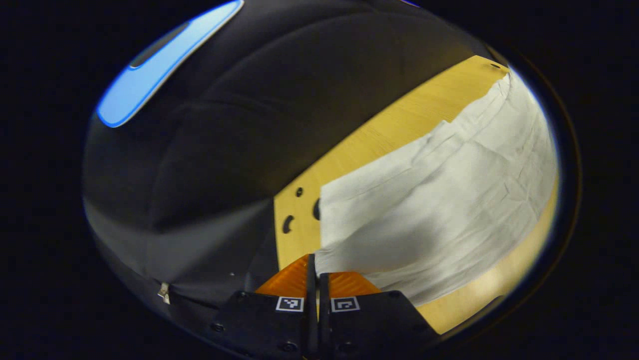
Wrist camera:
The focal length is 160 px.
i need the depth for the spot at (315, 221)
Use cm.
I'd say 28.2 cm.
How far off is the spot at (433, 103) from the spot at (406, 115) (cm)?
About 7.5 cm apart.
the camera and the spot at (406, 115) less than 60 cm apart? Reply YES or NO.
YES
